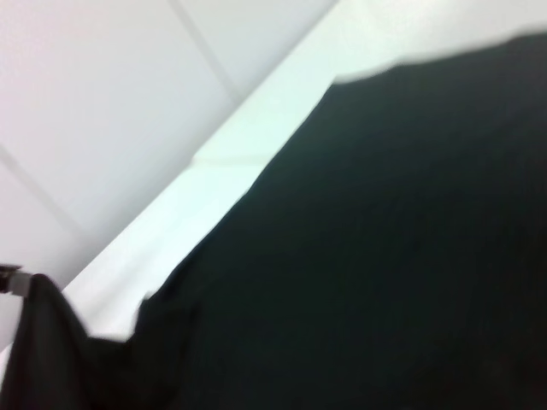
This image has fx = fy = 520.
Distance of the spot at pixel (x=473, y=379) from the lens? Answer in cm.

32.3 centimetres

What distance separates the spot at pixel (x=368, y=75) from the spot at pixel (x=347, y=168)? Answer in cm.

23.2 centimetres

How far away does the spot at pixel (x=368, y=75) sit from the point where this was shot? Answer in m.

0.766 metres

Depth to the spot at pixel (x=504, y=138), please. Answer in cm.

47.7 centimetres

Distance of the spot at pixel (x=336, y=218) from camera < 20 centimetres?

no

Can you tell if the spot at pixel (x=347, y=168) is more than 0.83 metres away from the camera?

no

